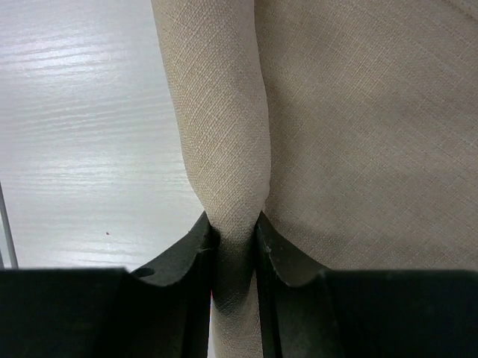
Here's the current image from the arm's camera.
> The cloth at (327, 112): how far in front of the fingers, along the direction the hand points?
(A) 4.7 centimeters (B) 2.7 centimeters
(B) 2.7 centimeters
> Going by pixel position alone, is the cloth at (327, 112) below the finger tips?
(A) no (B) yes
(A) no
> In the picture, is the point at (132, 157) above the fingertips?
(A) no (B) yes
(B) yes
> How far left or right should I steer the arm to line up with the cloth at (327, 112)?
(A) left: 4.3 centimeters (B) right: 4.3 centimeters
(B) right: 4.3 centimeters
